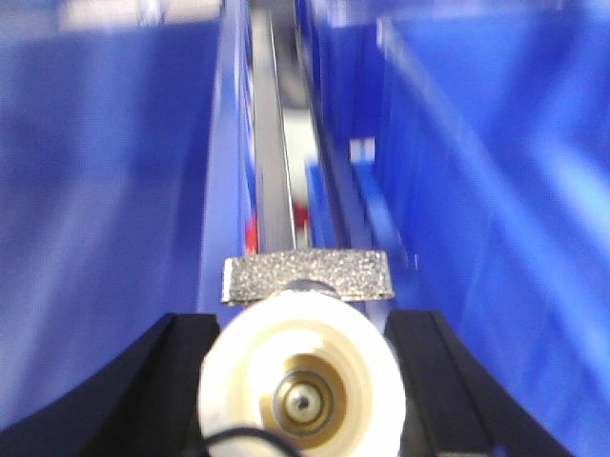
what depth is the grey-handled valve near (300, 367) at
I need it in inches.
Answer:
~3.7in.
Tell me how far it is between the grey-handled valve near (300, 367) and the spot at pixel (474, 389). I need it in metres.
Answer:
~0.033m.
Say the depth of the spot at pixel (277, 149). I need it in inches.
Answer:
~22.5in.
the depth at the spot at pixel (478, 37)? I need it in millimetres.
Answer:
~509mm.
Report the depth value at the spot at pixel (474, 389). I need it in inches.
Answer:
~3.1in.
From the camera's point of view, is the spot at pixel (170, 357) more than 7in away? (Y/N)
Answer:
N.
